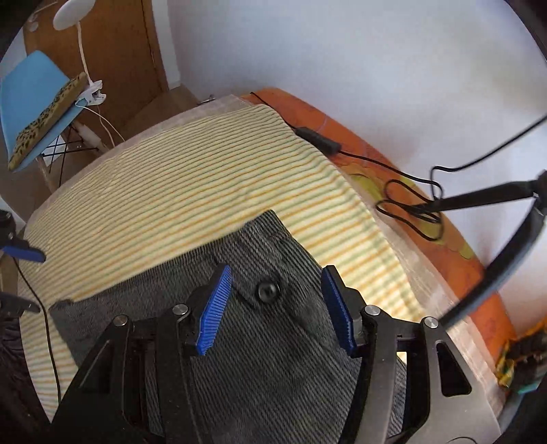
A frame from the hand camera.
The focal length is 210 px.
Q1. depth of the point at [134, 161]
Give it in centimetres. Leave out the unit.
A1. 25.1

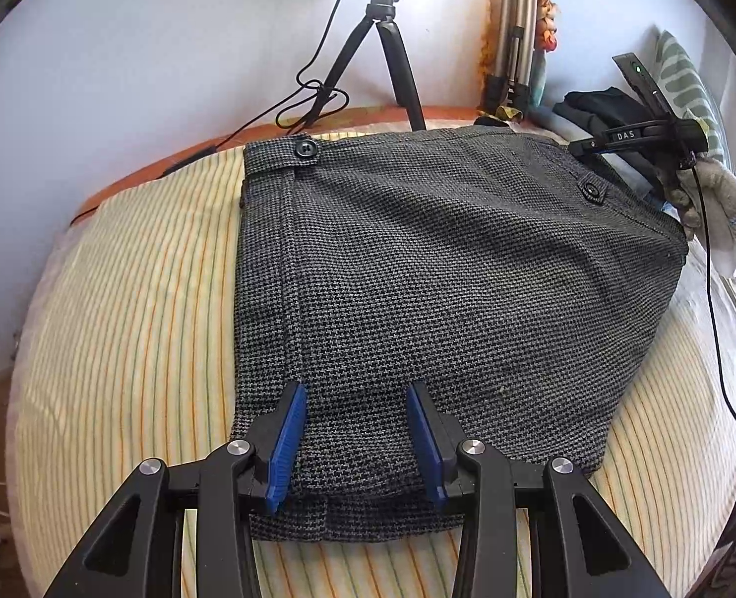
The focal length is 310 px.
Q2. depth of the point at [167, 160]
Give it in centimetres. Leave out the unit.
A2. 31.7

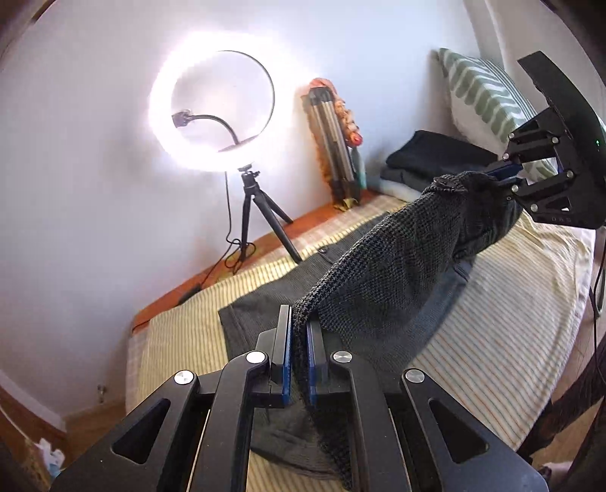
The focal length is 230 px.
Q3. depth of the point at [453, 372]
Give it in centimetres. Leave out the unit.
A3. 20.8

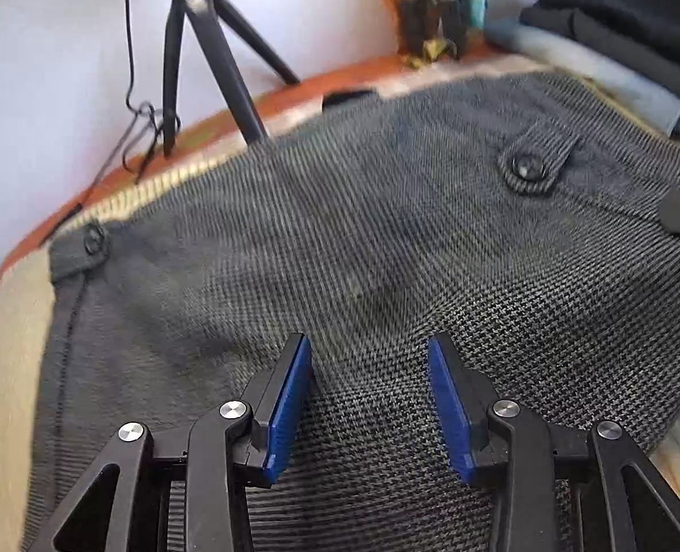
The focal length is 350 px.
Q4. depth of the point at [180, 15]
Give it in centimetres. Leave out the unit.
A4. 20.6

